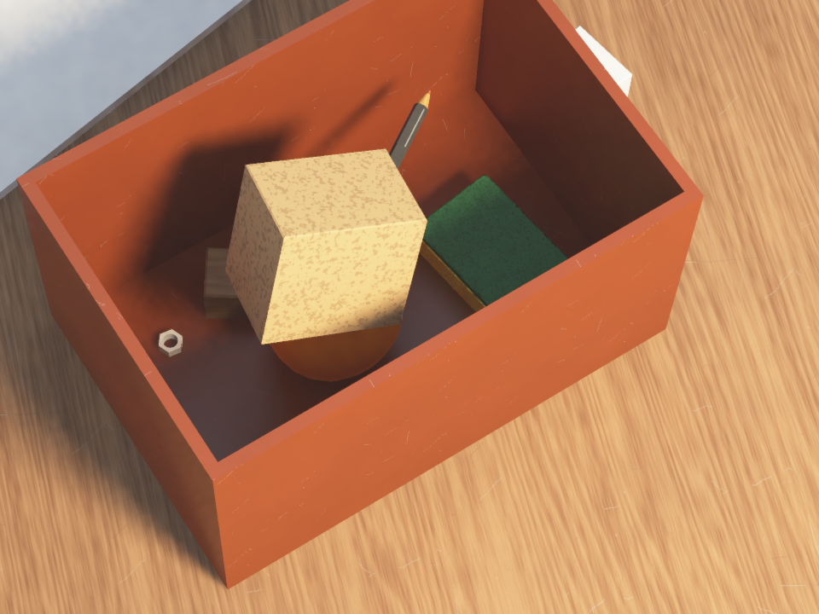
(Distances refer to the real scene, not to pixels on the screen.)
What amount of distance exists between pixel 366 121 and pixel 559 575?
292 millimetres

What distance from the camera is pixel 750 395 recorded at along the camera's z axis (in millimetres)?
1441

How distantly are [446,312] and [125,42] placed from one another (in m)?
0.265

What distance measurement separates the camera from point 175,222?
1430 millimetres

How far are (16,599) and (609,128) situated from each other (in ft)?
1.374

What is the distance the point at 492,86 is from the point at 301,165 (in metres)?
0.216

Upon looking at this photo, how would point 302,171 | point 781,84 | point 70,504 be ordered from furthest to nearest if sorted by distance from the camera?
point 781,84
point 70,504
point 302,171

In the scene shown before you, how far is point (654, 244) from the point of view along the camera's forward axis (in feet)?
4.337

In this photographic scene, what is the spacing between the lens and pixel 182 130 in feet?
4.412

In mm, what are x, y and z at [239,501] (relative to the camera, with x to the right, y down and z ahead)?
(-88, 100, 1276)

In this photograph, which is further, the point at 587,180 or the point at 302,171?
the point at 587,180

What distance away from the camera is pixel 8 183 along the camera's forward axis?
1479mm

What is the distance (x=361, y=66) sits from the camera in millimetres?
1405

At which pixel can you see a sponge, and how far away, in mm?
[486, 245], 1444 mm

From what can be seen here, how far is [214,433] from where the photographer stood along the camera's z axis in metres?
1.420

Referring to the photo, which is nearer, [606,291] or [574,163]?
[606,291]

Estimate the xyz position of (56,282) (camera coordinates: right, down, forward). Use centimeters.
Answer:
(-19.4, -1.3, 136.3)

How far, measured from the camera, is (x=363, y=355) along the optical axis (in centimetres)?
138.8
